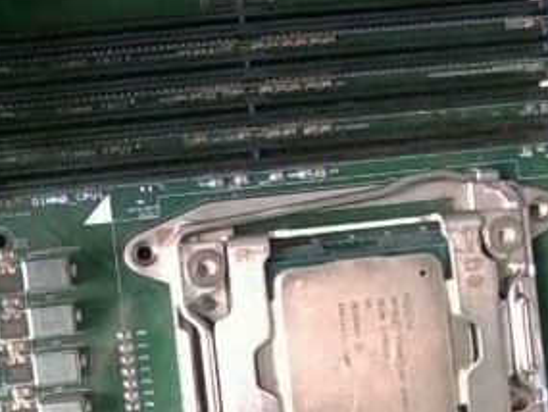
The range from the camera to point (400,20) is 7 inches.
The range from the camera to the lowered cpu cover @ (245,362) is 7 inches.
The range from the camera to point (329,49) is 7 inches.
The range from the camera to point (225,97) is 7 inches.
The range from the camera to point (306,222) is 7 inches.
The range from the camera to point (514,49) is 7 inches.
